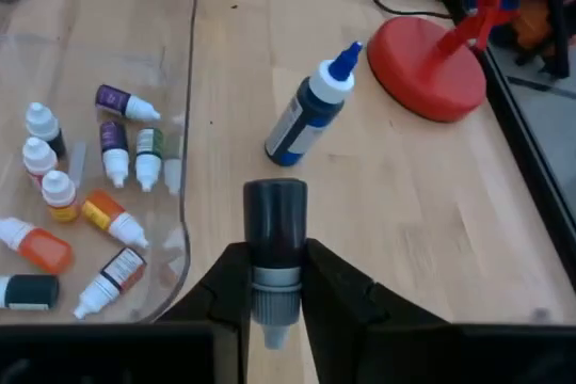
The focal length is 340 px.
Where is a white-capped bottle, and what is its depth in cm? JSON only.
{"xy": [149, 138], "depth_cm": 26.4}
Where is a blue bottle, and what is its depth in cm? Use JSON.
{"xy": [316, 106], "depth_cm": 24.2}
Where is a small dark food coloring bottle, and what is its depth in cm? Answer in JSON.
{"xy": [27, 292], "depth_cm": 19.6}
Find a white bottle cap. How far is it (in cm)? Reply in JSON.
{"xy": [41, 121], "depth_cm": 20.6}
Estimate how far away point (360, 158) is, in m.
0.340
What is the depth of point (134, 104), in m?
0.277
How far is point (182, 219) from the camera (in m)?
0.264
